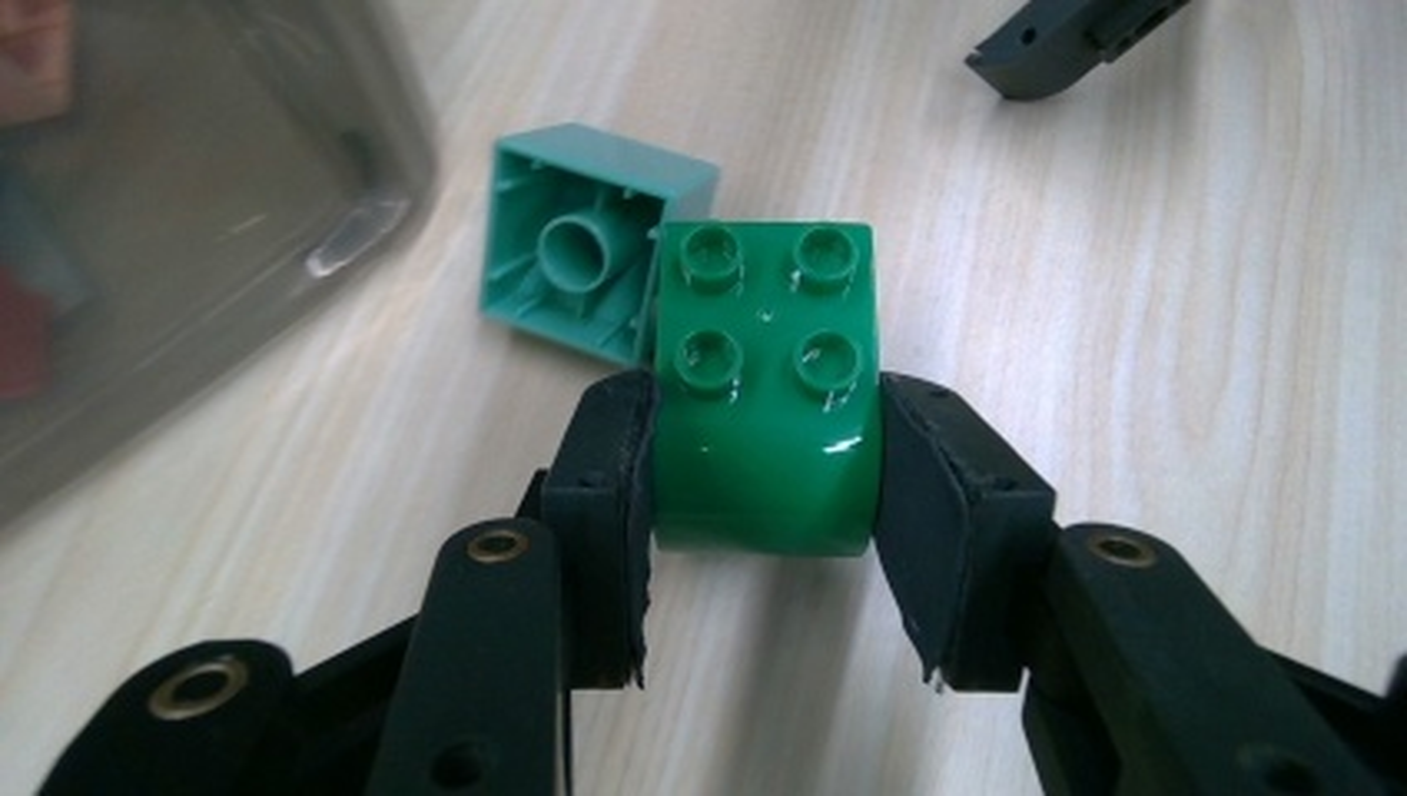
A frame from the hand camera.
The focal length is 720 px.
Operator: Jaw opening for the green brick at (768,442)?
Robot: 2.7 centimetres
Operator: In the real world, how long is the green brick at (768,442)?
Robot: 4.2 centimetres
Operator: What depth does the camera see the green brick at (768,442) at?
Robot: 9.0 centimetres
